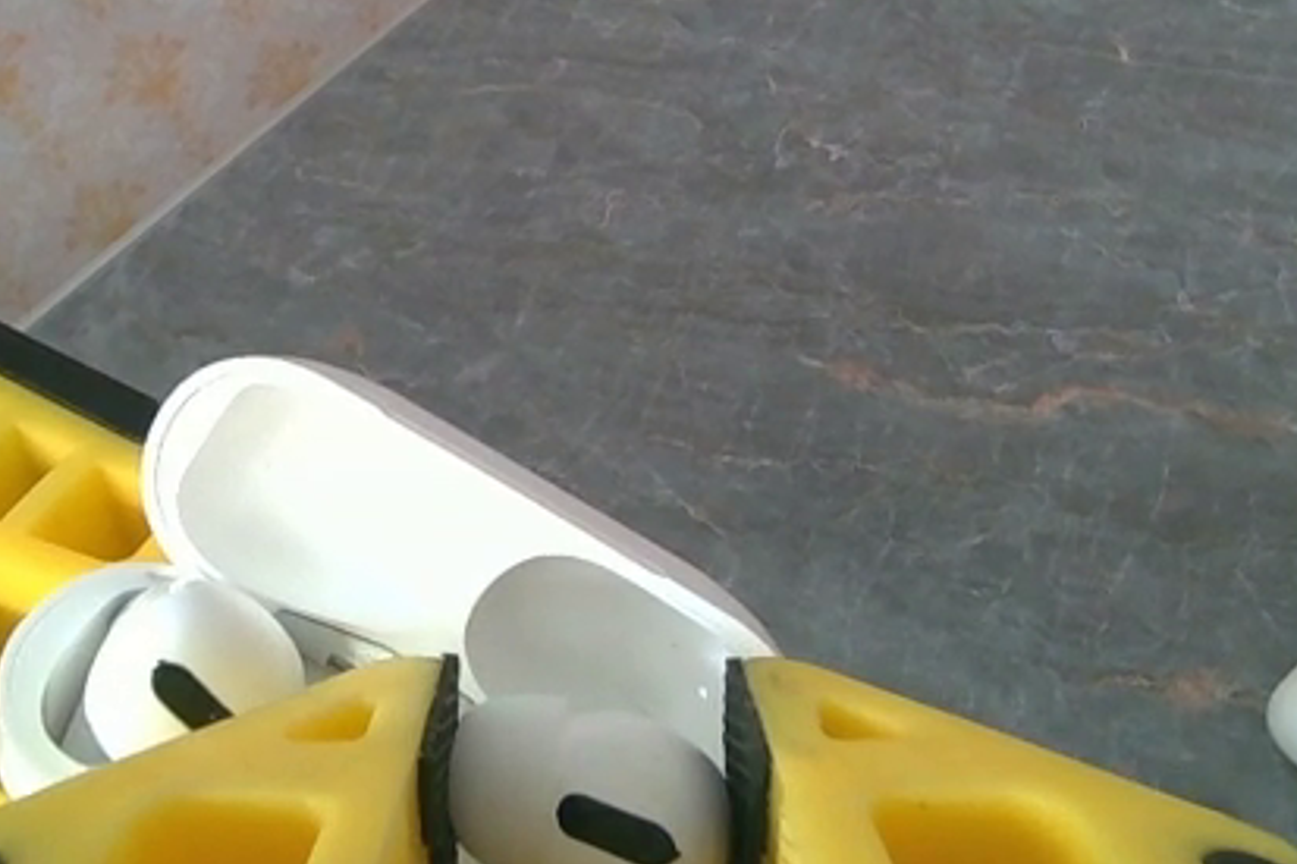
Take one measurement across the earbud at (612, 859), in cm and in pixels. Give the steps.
Real span ≈ 1.8 cm
Opposite edges: (478, 859), (727, 859)
Span in pixels = 727 - 478 = 249 px
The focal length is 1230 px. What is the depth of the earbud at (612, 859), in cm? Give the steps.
Depth = focal length * real span / span in pixels = 1230 * 1.8 / 249 = 8.9 cm
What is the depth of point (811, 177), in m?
0.565
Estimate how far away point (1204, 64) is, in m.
0.540
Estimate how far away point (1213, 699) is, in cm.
37.6
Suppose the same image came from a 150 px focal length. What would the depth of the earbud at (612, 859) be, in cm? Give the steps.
Depth = focal length * real span / span in pixels = 150 * 1.8 / 249 = 1.1 cm
